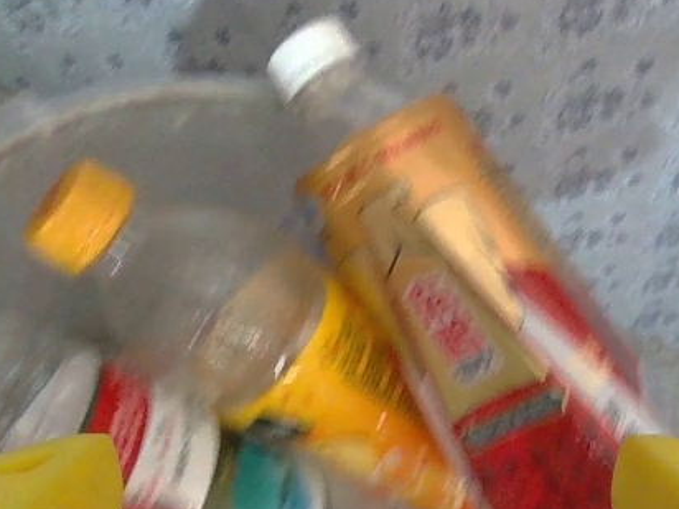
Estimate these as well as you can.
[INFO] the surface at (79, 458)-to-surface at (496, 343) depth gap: 11 cm.
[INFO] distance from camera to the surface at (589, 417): 18 cm.
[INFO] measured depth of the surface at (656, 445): 8 cm.
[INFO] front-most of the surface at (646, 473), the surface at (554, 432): The surface at (646, 473).
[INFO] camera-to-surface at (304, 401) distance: 21 cm.
